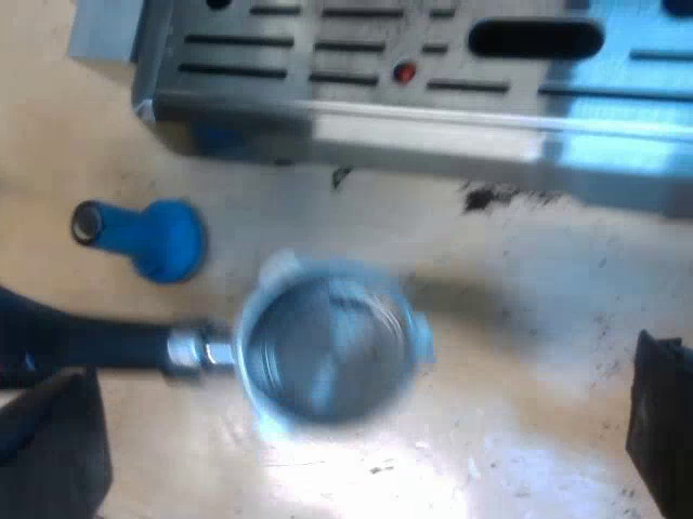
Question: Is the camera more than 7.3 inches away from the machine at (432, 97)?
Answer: yes

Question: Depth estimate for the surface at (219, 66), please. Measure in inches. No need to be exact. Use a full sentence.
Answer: The camera is separated from the surface at (219, 66) by 13 inches.

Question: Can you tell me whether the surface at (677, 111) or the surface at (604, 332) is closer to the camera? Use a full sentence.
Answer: Of the surface at (677, 111) and the surface at (604, 332), the shallower in depth is the surface at (677, 111).

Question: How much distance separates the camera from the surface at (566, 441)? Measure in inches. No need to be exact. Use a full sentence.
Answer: Looking through the camera, the surface at (566, 441) is about 12 inches away.

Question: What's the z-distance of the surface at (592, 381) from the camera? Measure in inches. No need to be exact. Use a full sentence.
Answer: As far as I can tell, the surface at (592, 381) is 12 inches from the camera.

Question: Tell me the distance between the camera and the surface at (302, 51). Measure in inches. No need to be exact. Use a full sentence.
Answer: In camera coordinates, the surface at (302, 51) has a depth of 13 inches.

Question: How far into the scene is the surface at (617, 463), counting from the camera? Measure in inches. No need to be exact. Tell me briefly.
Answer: The surface at (617, 463) is at a depth of 12 inches.

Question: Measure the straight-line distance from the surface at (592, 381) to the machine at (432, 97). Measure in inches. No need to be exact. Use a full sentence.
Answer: The Euclidean distance from the surface at (592, 381) to the machine at (432, 97) measures 6 inches.

